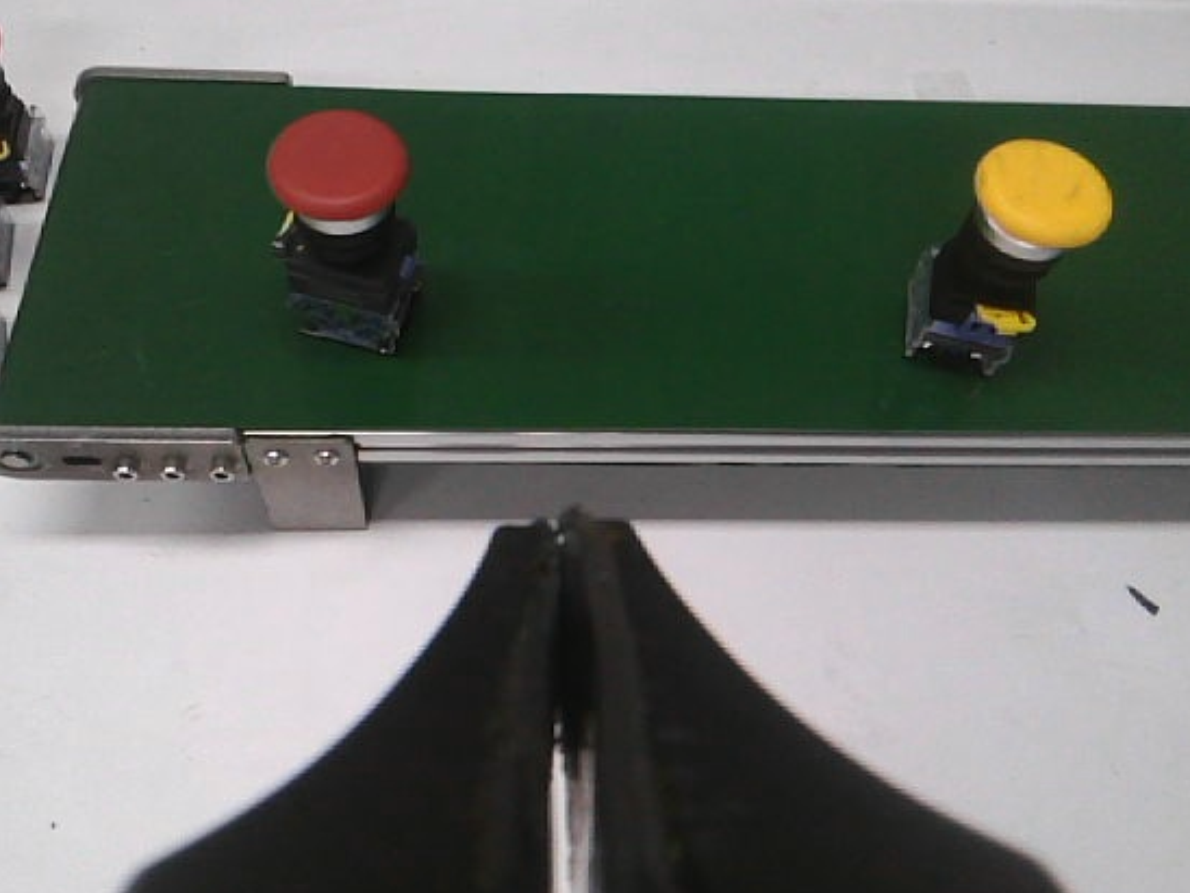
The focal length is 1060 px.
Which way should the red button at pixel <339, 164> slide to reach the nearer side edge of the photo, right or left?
left

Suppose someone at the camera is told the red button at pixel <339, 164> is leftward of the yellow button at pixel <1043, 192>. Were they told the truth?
yes

